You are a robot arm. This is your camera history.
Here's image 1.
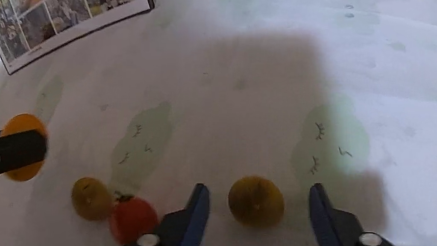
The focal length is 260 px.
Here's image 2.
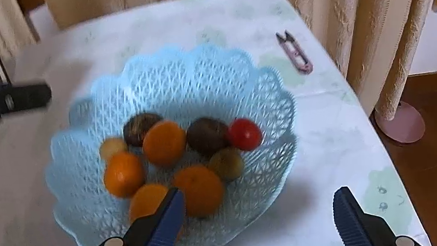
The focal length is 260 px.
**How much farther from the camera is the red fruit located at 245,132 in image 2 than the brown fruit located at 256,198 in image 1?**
9.1 centimeters

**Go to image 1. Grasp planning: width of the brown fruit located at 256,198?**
~2.7 centimeters

